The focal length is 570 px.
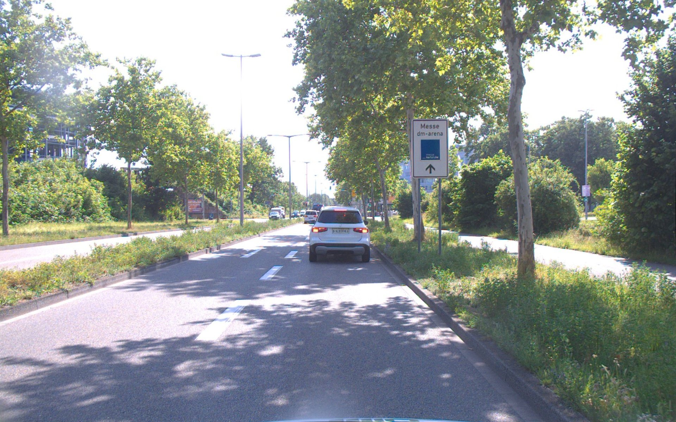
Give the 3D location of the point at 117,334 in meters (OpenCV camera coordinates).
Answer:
(-2.75, 1.48, 6.93)

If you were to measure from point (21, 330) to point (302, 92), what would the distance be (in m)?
17.9

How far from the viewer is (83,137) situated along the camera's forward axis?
36.4 metres

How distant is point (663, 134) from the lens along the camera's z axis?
17.1 metres

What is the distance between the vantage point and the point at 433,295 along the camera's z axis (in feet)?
30.9

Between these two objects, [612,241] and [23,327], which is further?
[612,241]

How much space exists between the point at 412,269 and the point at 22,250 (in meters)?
16.9

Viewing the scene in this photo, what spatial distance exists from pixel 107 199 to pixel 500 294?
6408cm

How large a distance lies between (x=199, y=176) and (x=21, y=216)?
55.8ft

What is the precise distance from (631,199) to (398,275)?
8357mm

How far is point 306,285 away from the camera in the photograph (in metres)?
11.6

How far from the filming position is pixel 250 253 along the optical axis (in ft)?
67.3

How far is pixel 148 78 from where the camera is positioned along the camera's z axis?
38.7 metres

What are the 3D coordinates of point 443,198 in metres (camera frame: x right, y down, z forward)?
(8.98, -0.75, 51.04)

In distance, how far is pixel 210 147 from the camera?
53.8 m

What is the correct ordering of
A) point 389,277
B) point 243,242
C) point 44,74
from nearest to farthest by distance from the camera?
point 389,277, point 44,74, point 243,242

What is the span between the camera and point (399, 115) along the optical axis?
27.2 metres

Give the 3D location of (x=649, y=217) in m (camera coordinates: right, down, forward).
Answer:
(9.22, 0.28, 17.12)

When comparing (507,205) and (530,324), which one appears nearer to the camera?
(530,324)

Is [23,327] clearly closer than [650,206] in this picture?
Yes

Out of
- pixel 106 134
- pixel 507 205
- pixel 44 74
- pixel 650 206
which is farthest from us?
pixel 106 134

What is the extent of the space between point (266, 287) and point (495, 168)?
31.1 meters

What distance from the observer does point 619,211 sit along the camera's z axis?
18.4 meters
